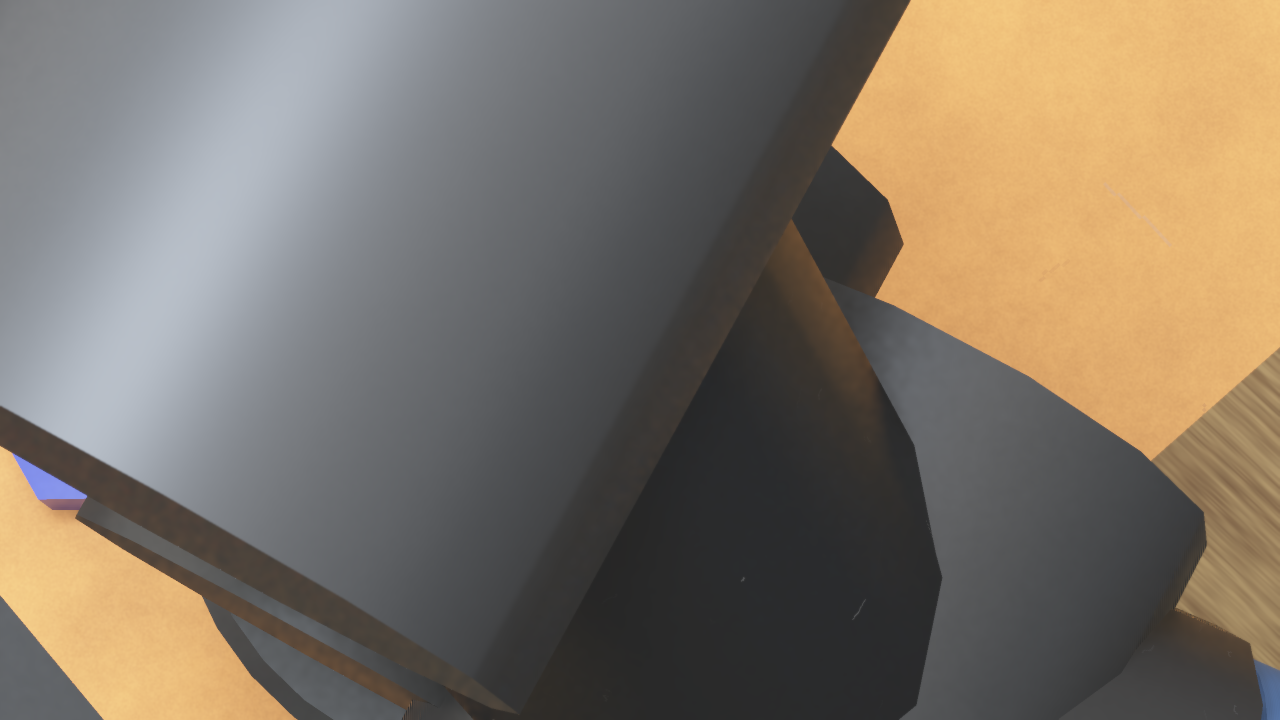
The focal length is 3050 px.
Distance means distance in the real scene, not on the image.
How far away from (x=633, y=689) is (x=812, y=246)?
0.375 ft

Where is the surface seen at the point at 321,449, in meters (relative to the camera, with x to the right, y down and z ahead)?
(-0.035, 0.010, 0.334)

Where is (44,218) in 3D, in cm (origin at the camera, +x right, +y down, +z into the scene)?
(-6.5, -1.6, 33.4)

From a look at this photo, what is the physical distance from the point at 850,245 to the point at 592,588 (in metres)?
0.13

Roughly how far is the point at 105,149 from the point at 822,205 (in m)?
0.20

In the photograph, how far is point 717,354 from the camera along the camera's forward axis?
1.293 feet

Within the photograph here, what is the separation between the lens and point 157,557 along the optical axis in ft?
1.68

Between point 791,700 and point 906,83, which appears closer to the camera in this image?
point 791,700

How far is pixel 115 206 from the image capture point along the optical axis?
33.3 cm

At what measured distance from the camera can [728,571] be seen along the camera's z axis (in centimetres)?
41.9

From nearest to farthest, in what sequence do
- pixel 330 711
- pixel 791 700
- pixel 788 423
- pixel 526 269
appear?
pixel 526 269 < pixel 788 423 < pixel 791 700 < pixel 330 711

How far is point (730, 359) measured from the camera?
398 mm

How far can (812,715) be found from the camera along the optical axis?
0.45m

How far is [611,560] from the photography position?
0.41m

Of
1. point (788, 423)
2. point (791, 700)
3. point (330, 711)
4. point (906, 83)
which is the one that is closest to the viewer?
point (788, 423)

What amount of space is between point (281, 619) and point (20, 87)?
0.531 ft

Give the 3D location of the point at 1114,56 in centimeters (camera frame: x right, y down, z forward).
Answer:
(10.5, -6.7, 67.8)

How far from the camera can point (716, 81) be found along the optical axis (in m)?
0.35

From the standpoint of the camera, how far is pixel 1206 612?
1.56m

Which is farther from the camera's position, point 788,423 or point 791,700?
point 791,700

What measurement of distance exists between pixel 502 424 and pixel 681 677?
0.10 meters

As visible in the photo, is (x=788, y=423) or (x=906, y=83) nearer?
(x=788, y=423)

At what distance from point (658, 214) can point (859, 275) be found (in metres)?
0.18
